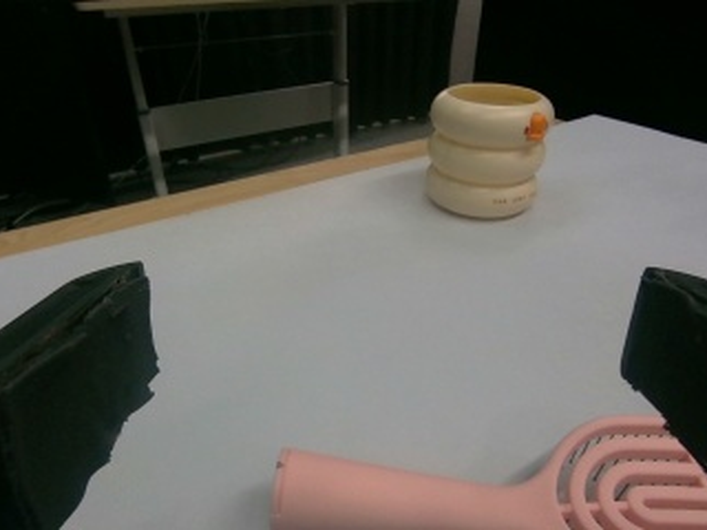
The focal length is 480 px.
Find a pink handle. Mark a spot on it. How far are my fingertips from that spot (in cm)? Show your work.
Where the fingertips would meet: at (383, 297), depth ≈ 11.4 cm
Pink handle: at (336, 493), depth ≈ 17.6 cm
Forward = object depth − fingertip depth = 17.6 − 11.4 = 6.2 cm
Right of the fingertips ≈ -1.2 cm
Down from the fingertips ≈ 7.6 cm
Straight-line distance = √(forward² + right² + down²) = √(6.2² + (-1.2)² + 7.6²) = 9.9 cm
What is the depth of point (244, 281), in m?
0.351
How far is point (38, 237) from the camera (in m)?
0.452
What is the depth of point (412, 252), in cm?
38.2
